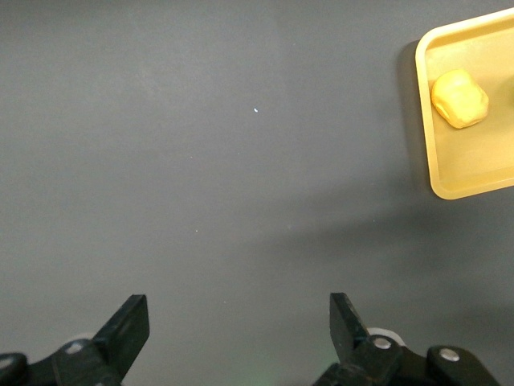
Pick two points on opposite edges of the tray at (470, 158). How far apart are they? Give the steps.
Real size ~ 26.3 cm
Edges: (464, 21), (464, 196)
Size in the image = 196 - 21 = 175 px
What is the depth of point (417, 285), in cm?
57.2
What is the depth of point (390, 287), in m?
0.57
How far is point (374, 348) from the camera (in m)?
0.10
